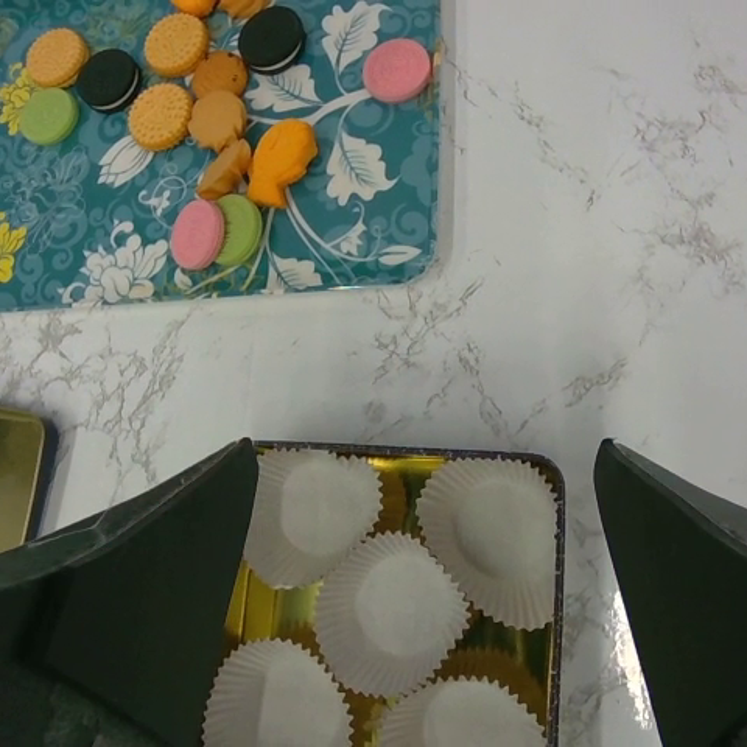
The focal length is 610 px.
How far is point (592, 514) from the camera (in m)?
0.311
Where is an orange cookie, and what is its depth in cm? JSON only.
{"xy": [161, 112], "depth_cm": 40.8}
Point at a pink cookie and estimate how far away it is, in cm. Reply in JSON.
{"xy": [399, 66], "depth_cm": 38.3}
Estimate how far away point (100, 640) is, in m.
0.080
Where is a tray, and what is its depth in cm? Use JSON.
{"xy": [64, 224], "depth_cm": 42.0}
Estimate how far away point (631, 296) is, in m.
0.331
